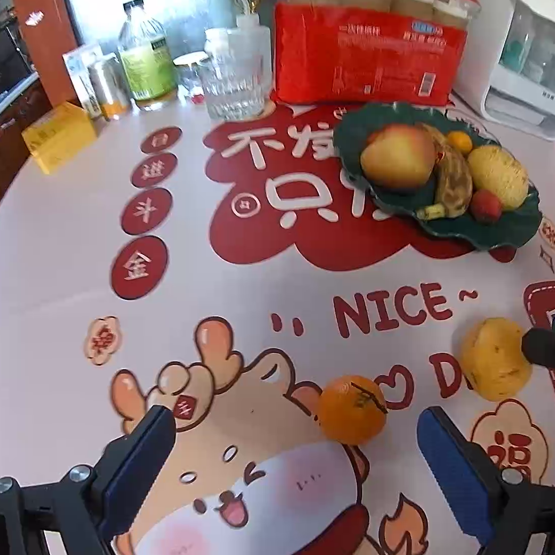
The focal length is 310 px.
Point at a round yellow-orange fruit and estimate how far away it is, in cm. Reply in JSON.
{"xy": [351, 409], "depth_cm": 15.6}
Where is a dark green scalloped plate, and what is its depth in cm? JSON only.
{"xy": [516, 227], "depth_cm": 23.6}
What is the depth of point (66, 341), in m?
0.205
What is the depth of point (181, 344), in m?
0.206
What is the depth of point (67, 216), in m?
0.265
